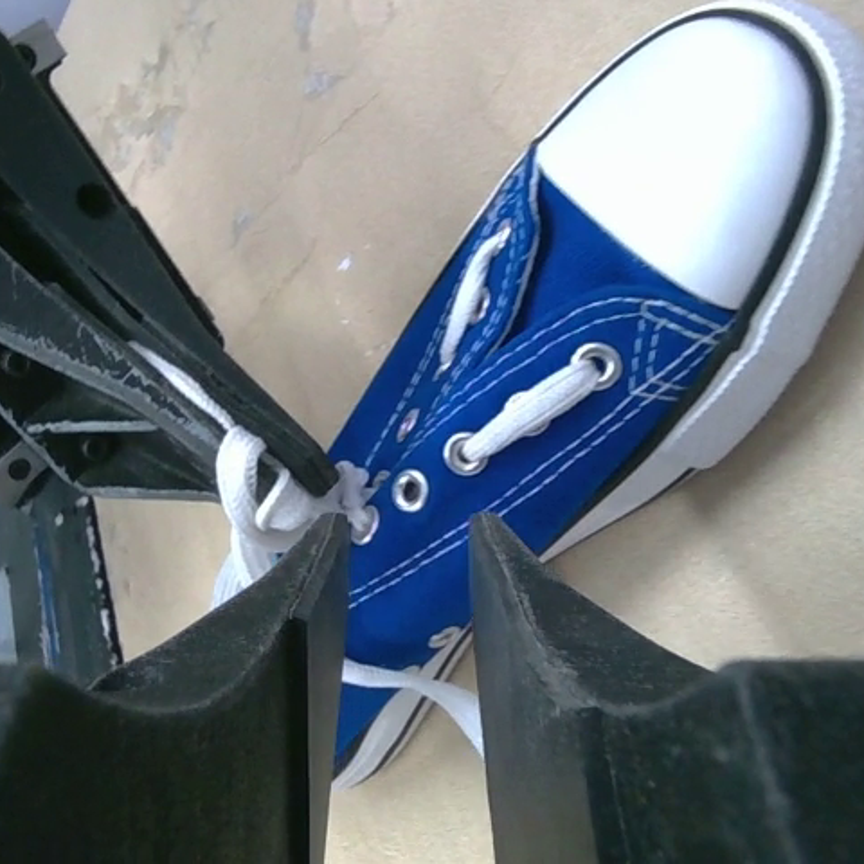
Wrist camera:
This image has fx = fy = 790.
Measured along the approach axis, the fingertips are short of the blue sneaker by 0.032m.
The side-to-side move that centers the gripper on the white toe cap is 0.052m to the right.
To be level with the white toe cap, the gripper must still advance 0.059m.
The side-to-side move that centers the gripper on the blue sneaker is 0.040m to the right.
